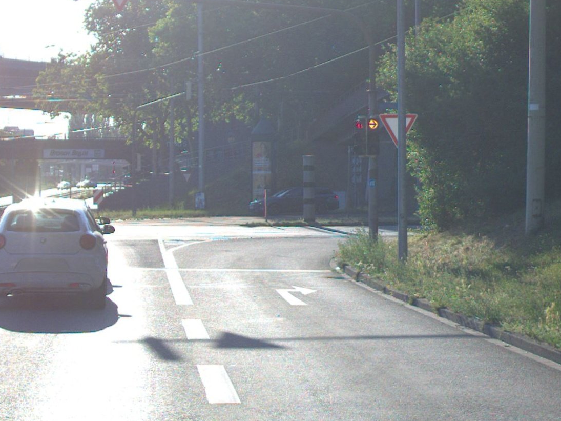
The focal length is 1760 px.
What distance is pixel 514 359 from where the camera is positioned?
17.2 meters

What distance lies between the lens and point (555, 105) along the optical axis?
110 feet

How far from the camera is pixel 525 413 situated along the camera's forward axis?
1294 centimetres

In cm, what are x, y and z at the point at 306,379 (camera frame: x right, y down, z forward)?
(22, 145, 1513)

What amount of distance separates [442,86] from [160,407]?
2943cm

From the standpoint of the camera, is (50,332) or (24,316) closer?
(50,332)

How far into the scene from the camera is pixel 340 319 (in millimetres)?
22119

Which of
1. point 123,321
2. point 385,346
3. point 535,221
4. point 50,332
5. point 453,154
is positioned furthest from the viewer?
point 453,154

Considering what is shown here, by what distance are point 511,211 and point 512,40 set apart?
12.4ft

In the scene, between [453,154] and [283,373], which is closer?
[283,373]

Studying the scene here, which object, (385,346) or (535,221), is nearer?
(385,346)

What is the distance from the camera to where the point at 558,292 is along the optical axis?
23552 mm

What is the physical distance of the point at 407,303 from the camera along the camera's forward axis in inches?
1000

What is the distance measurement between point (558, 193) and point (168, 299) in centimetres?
1455

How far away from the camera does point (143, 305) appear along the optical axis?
24.7 metres

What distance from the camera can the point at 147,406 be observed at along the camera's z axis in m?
13.0

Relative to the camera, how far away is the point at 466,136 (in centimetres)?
3994

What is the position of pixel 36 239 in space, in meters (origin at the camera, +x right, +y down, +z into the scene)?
(-3.31, 0.40, 23.82)

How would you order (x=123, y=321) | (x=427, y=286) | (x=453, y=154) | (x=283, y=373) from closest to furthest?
(x=283, y=373) < (x=123, y=321) < (x=427, y=286) < (x=453, y=154)

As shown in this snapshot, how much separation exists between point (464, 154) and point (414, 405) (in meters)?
27.6

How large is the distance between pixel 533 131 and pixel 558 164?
1.07 meters

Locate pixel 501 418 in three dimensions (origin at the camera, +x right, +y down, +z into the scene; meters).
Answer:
(1.59, 1.49, 12.60)

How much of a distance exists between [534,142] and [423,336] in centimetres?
1950
